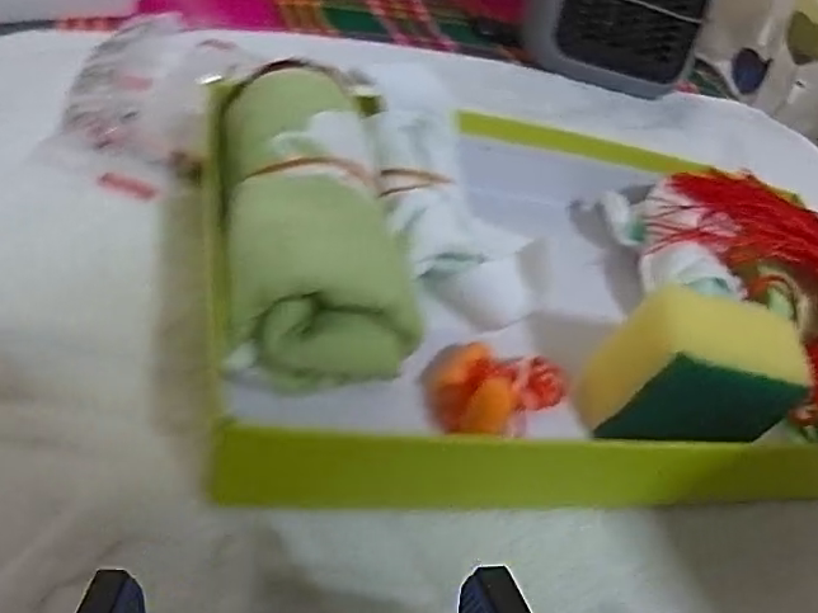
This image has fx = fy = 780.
> what is distance of the green towel near (324, 305) to the camera
19.5 centimetres
> What's the distance from my viewpoint to the shallow green-rimmed box?
17.6 centimetres
> Could a parallel gripper set to 6.1 centimetres close around the green towel near (324, 305)? True or false?
True
